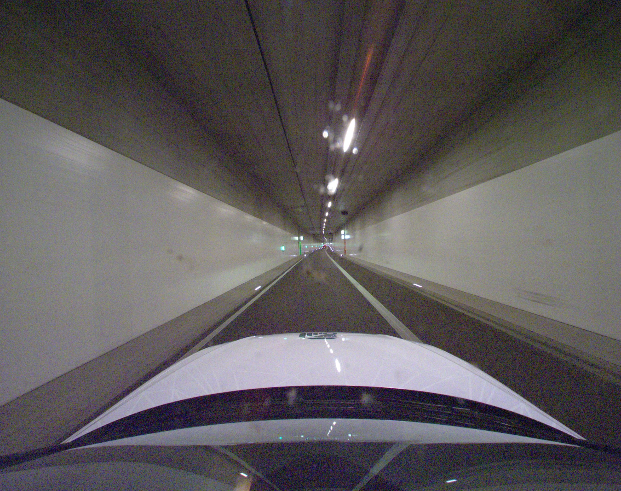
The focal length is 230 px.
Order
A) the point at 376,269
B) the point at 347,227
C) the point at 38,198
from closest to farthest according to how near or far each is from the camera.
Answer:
the point at 38,198, the point at 376,269, the point at 347,227

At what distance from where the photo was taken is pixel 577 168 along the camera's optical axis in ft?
12.7

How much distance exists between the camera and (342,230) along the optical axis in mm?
42881

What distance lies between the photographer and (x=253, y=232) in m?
11.4

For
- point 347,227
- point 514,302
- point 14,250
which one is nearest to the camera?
point 14,250

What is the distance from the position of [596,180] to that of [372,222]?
1469cm

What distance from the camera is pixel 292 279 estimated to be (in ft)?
36.3

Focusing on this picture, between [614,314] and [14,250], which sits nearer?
[14,250]

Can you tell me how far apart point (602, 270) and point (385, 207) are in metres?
11.3

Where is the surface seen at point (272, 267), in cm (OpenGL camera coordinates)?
(-291, -156, -1578)

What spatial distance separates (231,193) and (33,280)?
6462 mm

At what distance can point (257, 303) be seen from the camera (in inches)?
252

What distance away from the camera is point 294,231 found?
105 ft

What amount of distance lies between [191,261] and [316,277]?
270 inches

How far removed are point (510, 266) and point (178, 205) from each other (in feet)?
25.3

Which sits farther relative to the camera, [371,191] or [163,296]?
[371,191]

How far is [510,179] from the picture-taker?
5.20 m

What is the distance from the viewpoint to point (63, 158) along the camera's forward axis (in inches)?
115

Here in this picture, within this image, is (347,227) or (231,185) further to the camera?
(347,227)

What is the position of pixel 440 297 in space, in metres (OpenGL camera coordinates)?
(3.68, -1.53, -6.81)

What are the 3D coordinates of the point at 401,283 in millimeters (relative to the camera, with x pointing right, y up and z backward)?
(3528, -1596, -9447)

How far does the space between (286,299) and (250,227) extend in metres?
5.19

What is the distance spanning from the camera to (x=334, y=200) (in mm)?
17543
